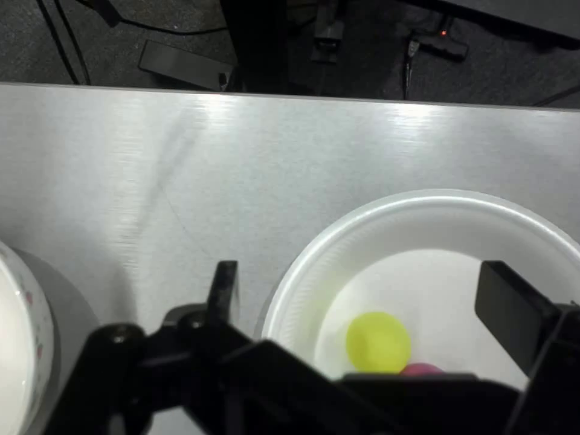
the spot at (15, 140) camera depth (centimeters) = 31.0
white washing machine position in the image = Not in this picture.
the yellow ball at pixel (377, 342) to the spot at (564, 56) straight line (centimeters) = 112.1
